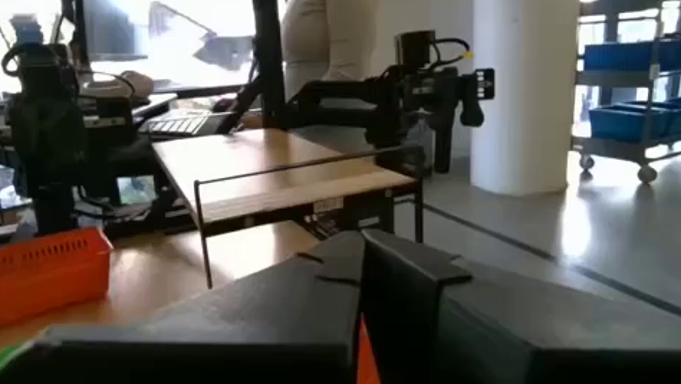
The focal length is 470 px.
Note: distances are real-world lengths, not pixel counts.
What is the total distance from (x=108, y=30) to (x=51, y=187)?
472mm

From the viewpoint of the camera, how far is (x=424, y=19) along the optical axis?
10.038ft

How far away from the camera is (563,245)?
2.333 metres

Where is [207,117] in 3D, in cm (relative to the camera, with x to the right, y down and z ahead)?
(-34.4, -19.3, 117.9)

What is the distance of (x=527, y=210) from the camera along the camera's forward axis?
2817mm

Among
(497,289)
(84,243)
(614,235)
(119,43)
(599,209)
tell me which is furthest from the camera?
(599,209)

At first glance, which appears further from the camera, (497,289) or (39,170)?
(39,170)

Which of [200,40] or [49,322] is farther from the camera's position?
[200,40]

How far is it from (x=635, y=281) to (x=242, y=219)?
2076 mm

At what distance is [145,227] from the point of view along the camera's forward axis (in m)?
0.750

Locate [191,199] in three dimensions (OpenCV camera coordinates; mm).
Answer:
(-135, 7, 416)

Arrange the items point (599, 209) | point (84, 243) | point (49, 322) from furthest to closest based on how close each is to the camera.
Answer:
1. point (599, 209)
2. point (84, 243)
3. point (49, 322)

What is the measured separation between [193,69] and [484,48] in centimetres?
181.9

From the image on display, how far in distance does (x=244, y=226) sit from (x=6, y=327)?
0.337 m

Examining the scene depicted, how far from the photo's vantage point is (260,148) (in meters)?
0.614

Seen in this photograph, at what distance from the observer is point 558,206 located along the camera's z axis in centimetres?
286.0

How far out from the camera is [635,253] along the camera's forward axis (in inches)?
87.10

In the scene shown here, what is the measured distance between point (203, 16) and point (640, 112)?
9.452 ft

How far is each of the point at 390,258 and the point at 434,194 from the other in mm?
3236

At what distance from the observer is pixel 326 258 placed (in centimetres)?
8.5

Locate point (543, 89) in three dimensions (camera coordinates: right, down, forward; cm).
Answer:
(121.8, -61.4, 282.1)

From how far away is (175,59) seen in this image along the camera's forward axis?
9.058 ft

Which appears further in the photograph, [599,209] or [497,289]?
[599,209]
